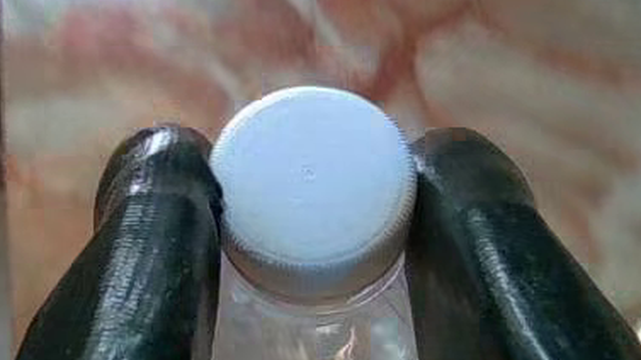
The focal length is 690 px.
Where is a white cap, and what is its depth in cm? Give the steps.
Position in the image: (313, 165)
Edge pixels: (299, 86), (334, 297)
Apparent size = sqrt((334 - 299)^2 + (297 - 86)^2) = 214 px
Physical size ≈ 3.1 cm
Distance = focal length * physical size / apparent size = 690 * 3.1 / 214 = 10.0 cm
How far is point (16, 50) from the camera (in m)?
0.310
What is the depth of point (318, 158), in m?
0.096
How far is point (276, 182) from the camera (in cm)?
9.4
